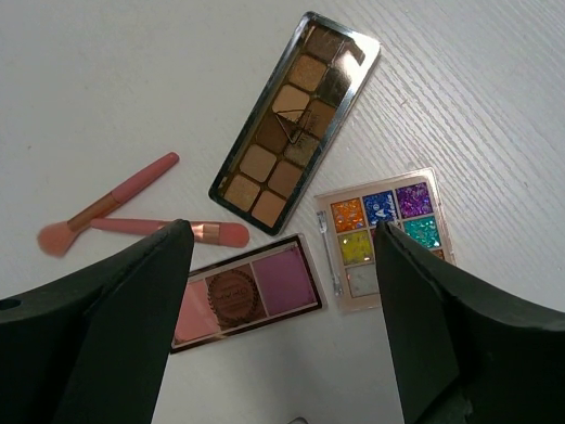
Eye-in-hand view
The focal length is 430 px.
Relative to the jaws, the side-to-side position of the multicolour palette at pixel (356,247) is 3.8 cm to the right.
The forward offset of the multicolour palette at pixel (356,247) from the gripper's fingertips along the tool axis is 4.6 cm.
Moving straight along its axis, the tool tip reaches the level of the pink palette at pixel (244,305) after 2.5 cm.
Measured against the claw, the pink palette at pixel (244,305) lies left.
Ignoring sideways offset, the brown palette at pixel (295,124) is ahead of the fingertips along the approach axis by 10.9 cm.
